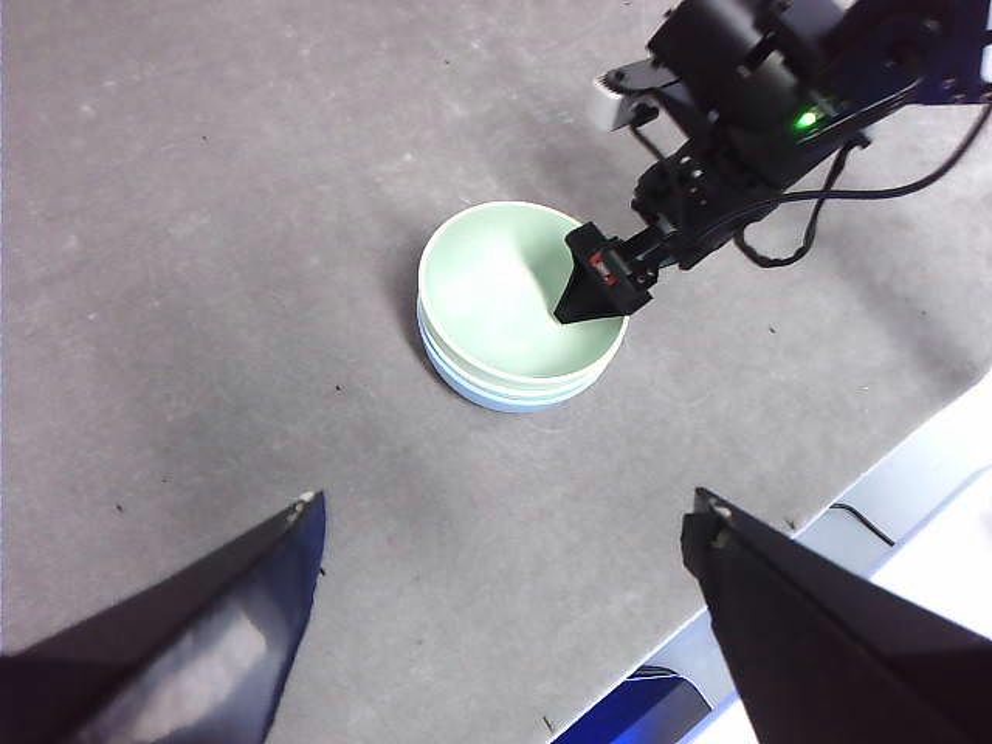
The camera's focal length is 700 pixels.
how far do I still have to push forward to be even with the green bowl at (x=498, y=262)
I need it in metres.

0.391m

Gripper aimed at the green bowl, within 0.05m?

Yes

